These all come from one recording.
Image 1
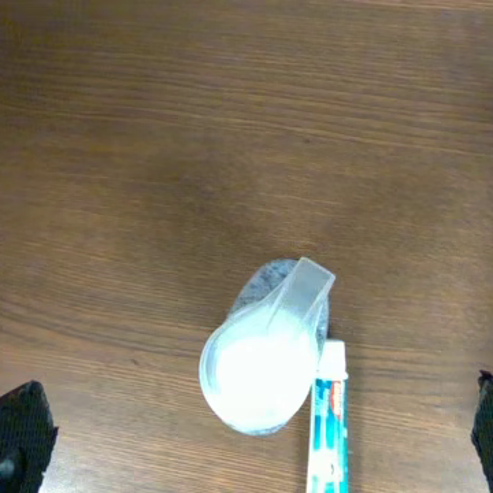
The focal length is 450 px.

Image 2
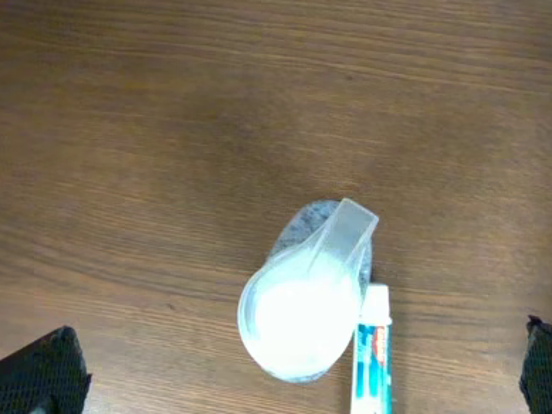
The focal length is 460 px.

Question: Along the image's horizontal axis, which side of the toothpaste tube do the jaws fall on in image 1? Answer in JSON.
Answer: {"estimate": "left"}

